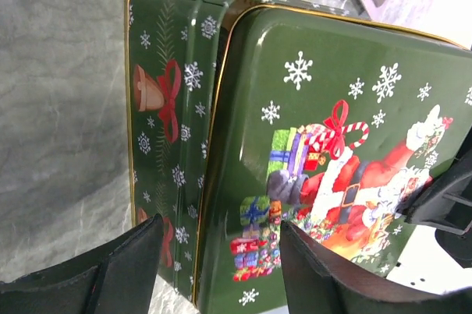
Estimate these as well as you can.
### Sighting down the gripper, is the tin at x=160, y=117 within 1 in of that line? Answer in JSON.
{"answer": false}

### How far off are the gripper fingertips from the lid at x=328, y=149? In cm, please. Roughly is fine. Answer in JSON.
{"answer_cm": 6}

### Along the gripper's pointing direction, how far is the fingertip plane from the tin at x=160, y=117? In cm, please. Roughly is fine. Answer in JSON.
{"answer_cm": 3}

